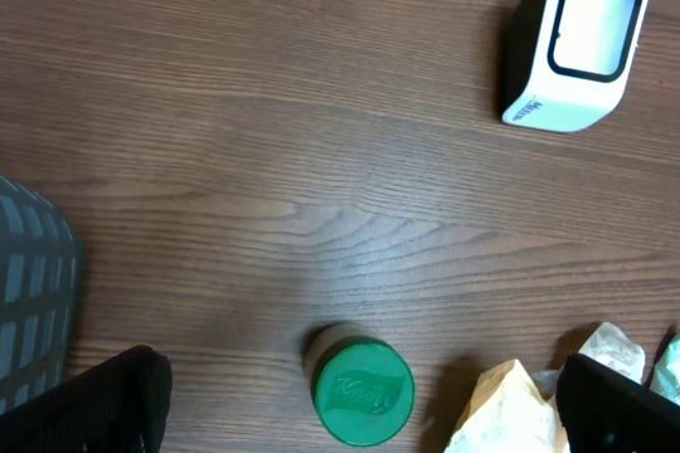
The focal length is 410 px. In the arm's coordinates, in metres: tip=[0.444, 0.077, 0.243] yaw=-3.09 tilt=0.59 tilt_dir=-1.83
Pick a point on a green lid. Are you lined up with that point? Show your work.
Green lid: at (364, 384)
Going straight down, the gripper lands at: (296, 297)
Gap right in the picture ≈ 0.040 m
Gap up in the picture ≈ -0.049 m
Picture right, in the arm's axes = (cos(yaw), sin(yaw)) = (cos(-3.09), sin(-3.09)) = (-0.999, -0.052)
Picture up, in the arm's axes = (-sin(yaw), cos(yaw)) = (0.052, -0.999)
Move = gap right × picture right + gap up × picture up = 0.040 × (-0.999, -0.052) + (-0.049) × (0.052, -0.999) = (-0.043, 0.047) m
Goal = tip + move = (0.444, 0.077) + (-0.043, 0.047) = (0.401, 0.124) m
Distance to move = √((-0.043)² + 0.047²) = 0.064 m
Lined up (within 0.02 m)? 0.064 ≥ 0.02, so no
